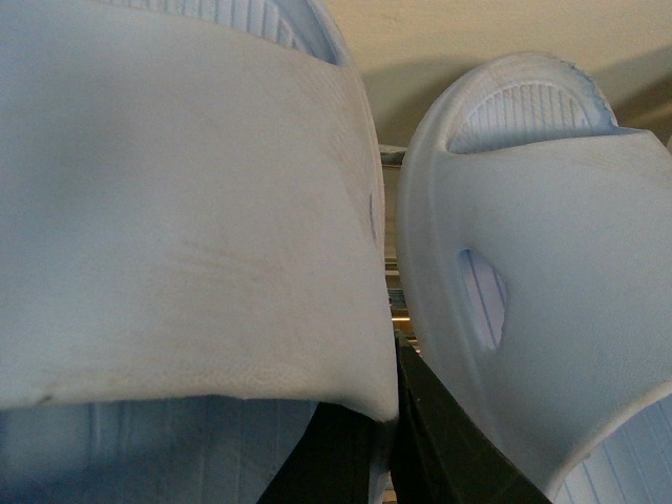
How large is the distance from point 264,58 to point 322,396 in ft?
0.211

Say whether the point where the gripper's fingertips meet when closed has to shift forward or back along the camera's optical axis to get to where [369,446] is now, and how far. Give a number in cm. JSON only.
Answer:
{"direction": "back", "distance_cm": 3.6}

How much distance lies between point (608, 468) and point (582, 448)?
6.2 centimetres

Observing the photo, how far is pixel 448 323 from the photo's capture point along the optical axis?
0.418ft

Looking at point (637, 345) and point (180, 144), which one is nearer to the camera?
point (180, 144)

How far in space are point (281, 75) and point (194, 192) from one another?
3.4cm

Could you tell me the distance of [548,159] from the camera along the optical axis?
0.419 feet

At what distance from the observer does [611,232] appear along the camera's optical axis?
11.0 centimetres

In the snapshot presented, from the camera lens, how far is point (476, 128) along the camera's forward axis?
15.4cm

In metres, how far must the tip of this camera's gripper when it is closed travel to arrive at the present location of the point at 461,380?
0.038

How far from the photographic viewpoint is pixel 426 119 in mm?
159

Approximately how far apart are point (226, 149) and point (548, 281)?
3.44 inches

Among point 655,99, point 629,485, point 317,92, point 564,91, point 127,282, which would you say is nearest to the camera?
point 127,282

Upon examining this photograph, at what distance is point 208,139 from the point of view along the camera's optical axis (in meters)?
0.068

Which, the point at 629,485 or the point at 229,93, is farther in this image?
the point at 629,485

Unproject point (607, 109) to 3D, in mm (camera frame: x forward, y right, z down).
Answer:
(167, 110, -60)

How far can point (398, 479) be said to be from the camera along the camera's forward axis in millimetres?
77

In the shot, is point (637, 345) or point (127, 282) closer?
point (127, 282)

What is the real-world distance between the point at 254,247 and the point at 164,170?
1.8 cm

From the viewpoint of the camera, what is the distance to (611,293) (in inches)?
3.94

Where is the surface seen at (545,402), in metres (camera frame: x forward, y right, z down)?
(0.098, 0.050, 0.034)

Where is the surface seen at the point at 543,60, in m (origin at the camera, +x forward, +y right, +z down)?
(0.168, 0.084, -0.080)

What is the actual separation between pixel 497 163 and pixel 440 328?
0.055 metres

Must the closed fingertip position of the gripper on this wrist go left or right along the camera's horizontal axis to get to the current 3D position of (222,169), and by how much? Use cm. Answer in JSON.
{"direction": "left", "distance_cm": 2.7}

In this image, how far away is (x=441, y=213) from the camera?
13.6cm

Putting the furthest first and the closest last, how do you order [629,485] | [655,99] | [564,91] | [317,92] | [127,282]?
[655,99] > [564,91] > [629,485] > [317,92] > [127,282]

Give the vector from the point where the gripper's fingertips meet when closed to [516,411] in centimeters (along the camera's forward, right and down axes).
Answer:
(0.4, 3.7, 1.7)
